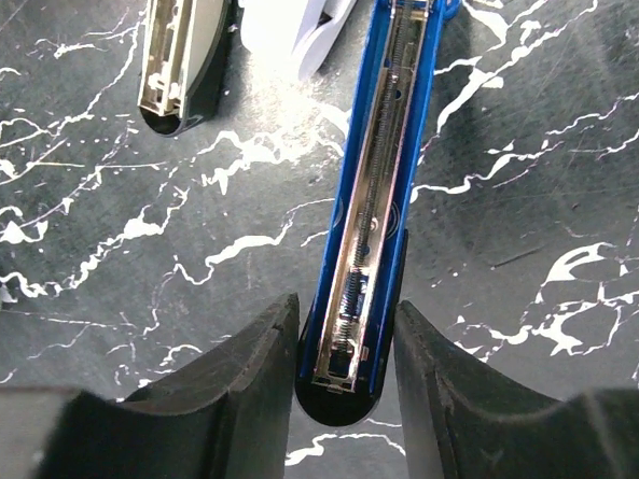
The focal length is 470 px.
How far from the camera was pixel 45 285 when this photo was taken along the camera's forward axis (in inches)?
13.24

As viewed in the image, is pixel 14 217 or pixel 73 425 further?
pixel 14 217

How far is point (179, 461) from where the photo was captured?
5.2cm

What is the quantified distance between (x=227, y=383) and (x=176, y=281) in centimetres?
22.0

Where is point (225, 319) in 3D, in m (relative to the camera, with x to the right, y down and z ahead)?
(-0.056, 0.048, 0.285)

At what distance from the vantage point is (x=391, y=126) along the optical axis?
141 millimetres

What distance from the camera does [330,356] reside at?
0.134m

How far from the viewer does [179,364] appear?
0.317 metres

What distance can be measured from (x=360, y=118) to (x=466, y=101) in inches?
2.60

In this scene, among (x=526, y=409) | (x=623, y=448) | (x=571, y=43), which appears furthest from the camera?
(x=571, y=43)

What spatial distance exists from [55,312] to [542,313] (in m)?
0.324

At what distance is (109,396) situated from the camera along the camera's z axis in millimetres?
362

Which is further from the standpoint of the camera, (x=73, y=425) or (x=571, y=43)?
(x=571, y=43)

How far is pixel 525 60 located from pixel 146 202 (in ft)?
0.683

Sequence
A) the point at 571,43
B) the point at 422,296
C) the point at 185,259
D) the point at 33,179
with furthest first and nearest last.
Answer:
the point at 33,179
the point at 185,259
the point at 422,296
the point at 571,43

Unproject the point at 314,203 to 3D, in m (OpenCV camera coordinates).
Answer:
(-0.002, -0.017, 0.232)

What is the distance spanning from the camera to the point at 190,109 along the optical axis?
214 millimetres

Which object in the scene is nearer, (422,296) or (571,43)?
(571,43)

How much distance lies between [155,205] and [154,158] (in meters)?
0.027

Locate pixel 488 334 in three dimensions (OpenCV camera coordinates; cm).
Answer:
(8.4, 4.7, 22.3)

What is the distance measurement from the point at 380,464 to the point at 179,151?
0.220 m

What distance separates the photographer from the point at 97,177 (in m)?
0.278

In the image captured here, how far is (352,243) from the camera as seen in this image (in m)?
0.140
